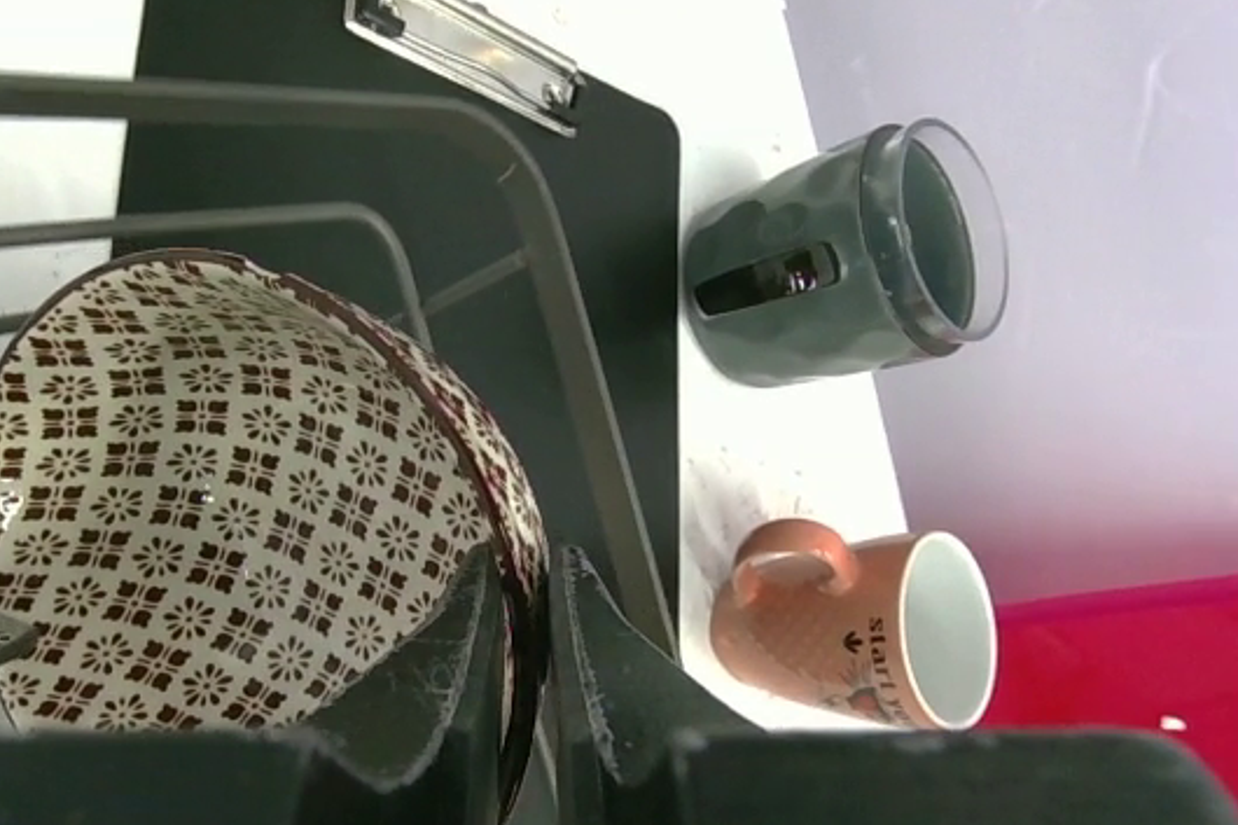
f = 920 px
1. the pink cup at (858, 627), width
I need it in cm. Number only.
6.0
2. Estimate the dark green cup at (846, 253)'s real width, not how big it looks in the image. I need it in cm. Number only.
8.3
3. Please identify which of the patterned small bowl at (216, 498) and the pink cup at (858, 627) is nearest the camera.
patterned small bowl
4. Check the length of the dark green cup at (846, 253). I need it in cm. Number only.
12.6
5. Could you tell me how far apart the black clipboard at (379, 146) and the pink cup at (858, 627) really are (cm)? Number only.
22.2
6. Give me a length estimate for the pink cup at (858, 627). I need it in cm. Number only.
10.2
